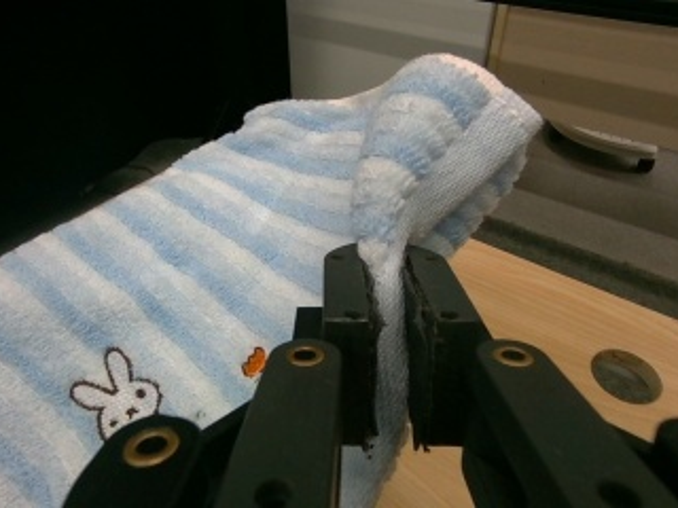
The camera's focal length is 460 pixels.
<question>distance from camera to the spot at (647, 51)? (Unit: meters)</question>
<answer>About 1.072 m</answer>
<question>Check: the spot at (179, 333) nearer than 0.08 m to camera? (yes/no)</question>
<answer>No</answer>
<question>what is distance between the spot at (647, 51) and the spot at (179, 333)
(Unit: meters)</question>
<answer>About 1.314 m</answer>
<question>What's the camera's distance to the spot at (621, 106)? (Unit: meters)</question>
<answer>About 1.164 m</answer>
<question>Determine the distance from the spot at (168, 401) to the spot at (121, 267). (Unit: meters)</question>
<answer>About 0.056 m</answer>
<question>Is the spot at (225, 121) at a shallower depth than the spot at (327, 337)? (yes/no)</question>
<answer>No</answer>
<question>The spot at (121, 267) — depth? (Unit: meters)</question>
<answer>About 0.151 m</answer>
